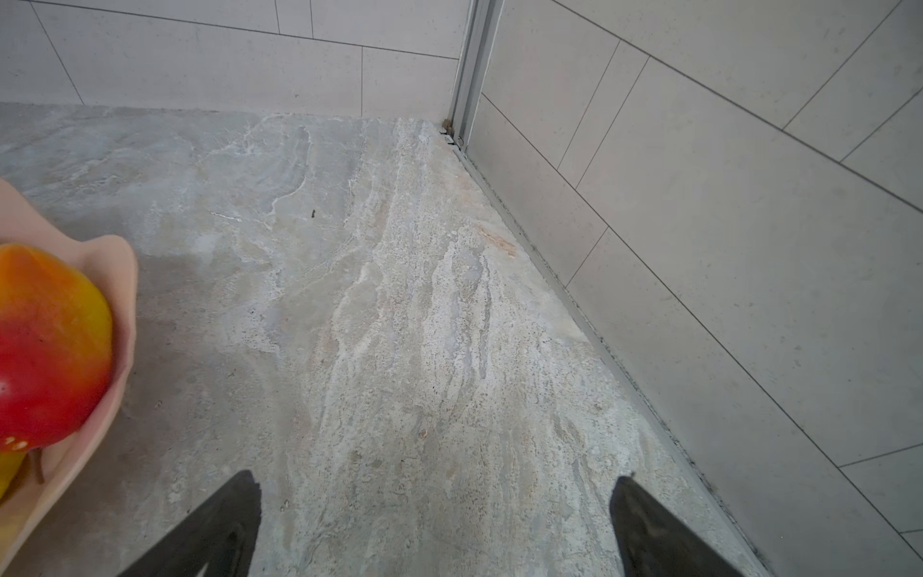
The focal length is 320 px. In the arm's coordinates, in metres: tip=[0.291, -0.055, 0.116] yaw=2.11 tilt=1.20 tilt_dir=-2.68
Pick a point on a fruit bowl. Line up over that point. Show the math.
Fruit bowl: at (101, 257)
Where the gripper would land: (410, 542)
Gap right in the image ≈ -0.172 m
Gap up in the image ≈ 0.103 m
Image right, in the arm's axes = (cos(yaw), sin(yaw)) = (cos(2.11), sin(2.11)) = (-0.513, 0.858)
Image up, in the arm's axes = (-sin(yaw), cos(yaw)) = (-0.858, -0.513)
Move = gap right × image right + gap up × image up = -0.172 × (-0.513, 0.858) + 0.103 × (-0.858, -0.513) = (0.000, -0.200) m
Target = tip + move = (0.291, -0.055) + (0.000, -0.200) = (0.291, -0.255) m
Distance to move = √(0.000² + (-0.200)²) = 0.200 m
Lined up already (within 0.02 m)? 0.200 ≥ 0.02, so no
